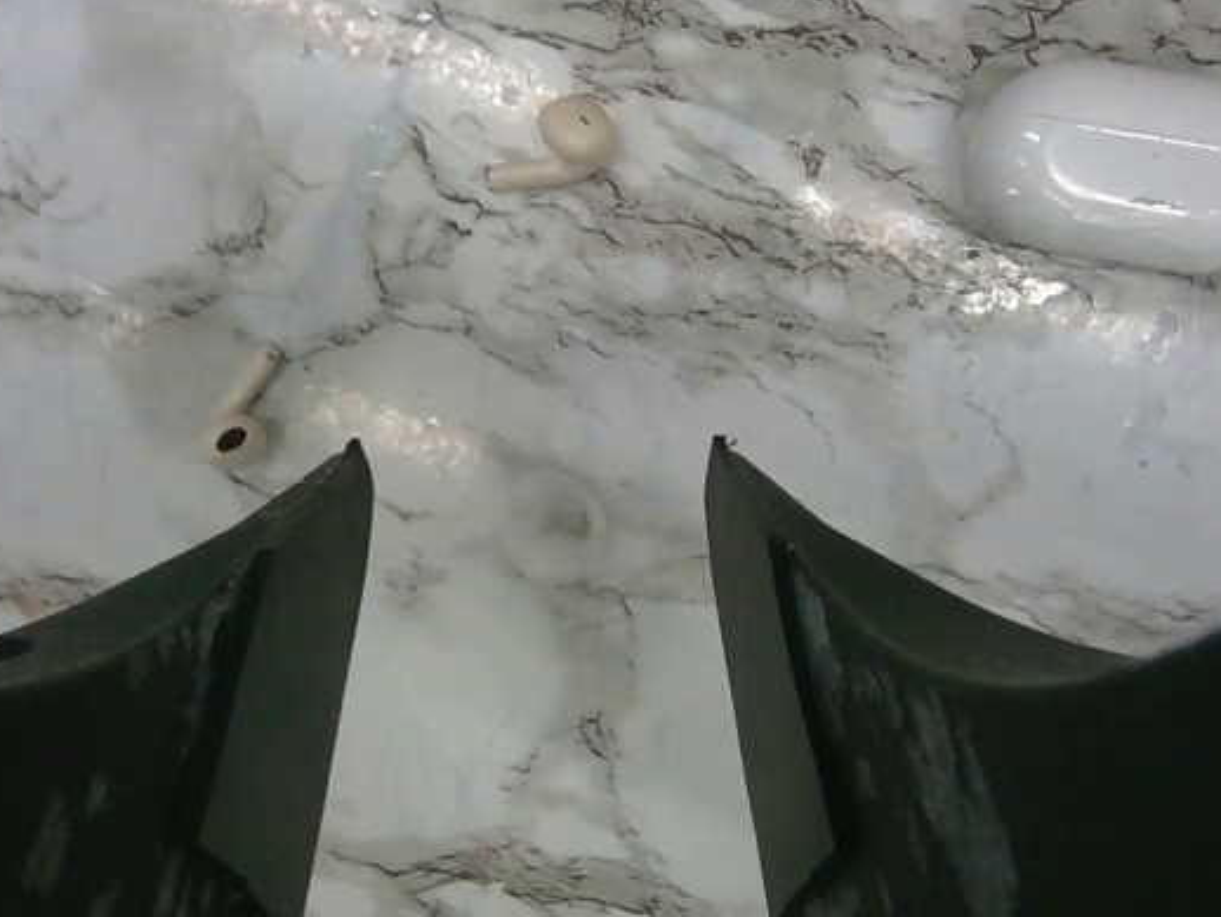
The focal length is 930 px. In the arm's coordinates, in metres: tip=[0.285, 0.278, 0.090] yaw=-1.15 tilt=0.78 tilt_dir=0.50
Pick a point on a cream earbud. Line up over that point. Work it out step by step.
Cream earbud: pixel (576, 128)
Going straight down, the gripper lands at: (572, 409)
Offset right in the picture ≈ 0.002 m
Offset up in the picture ≈ 0.066 m
Picture right, in the arm's axes = (cos(yaw), sin(yaw)) = (cos(-1.15), sin(-1.15)) = (0.408, -0.913)
Picture up, in the arm's axes = (-sin(yaw), cos(yaw)) = (0.913, 0.408)
Move = offset right × picture right + offset up × picture up = 0.002 × (0.408, -0.913) + 0.066 × (0.913, 0.408) = (0.061, 0.025) m
Goal = tip + move = (0.285, 0.278) + (0.061, 0.025) = (0.346, 0.303) m
Distance to move = √(0.061² + 0.025²) = 0.066 m
Lined up before the move (within 0.02 m)? 0.066 ≥ 0.02, so no
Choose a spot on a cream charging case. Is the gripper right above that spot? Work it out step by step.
Cream charging case: pixel (1099, 161)
Going straight down, the gripper lands at: (572, 409)
Offset right in the picture ≈ 0.110 m
Offset up in the picture ≈ 0.054 m
Picture right, in the arm's axes = (cos(yaw), sin(yaw)) = (cos(-1.15), sin(-1.15)) = (0.408, -0.913)
Picture up, in the arm's axes = (-sin(yaw), cos(yaw)) = (0.913, 0.408)
Move = offset right × picture right + offset up × picture up = 0.110 × (0.408, -0.913) + 0.054 × (0.913, 0.408) = (0.094, -0.078) m
Goal = tip + move = (0.285, 0.278) + (0.094, -0.078) = (0.379, 0.200) m
Distance to move = √(0.094² + (-0.078)²) = 0.122 m
Lined up (within 0.02 m)? 0.122 ≥ 0.02, so no
